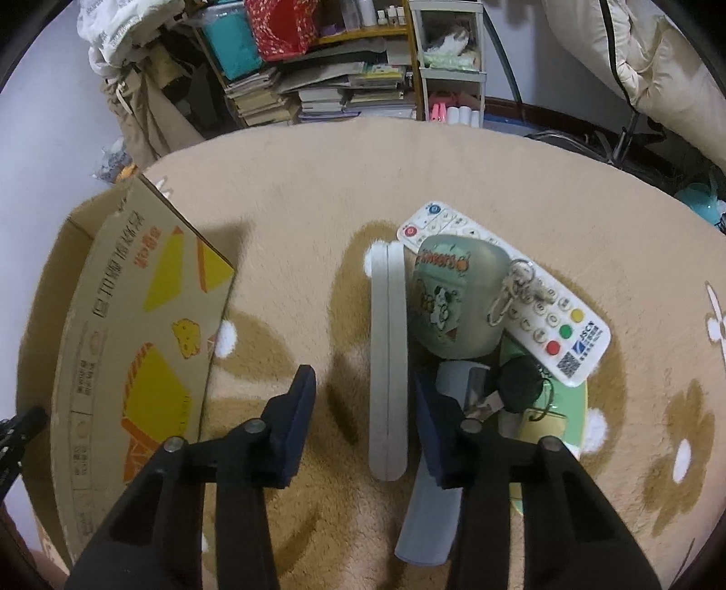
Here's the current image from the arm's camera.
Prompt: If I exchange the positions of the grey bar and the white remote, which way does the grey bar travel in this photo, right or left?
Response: right

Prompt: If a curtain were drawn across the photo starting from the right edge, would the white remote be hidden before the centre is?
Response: yes

